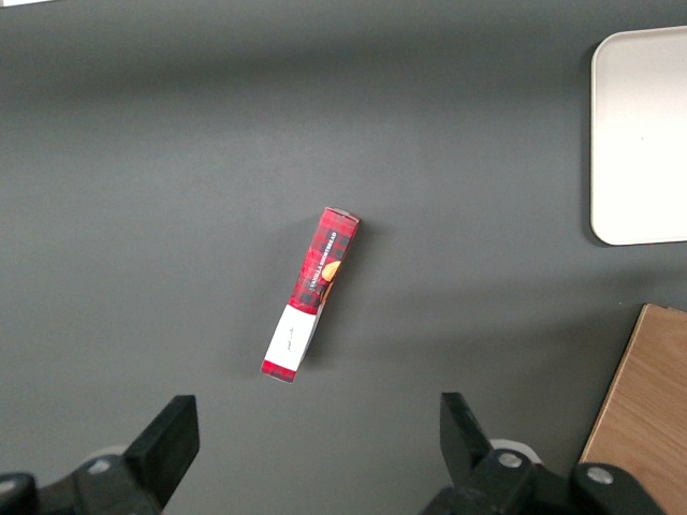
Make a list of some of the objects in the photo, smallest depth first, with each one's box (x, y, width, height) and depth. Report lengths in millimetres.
- red and white box: [261, 207, 99, 176], 484 mm
- brown wooden board: [581, 305, 106, 210], 490 mm
- white plastic tray: [591, 27, 96, 218], 509 mm

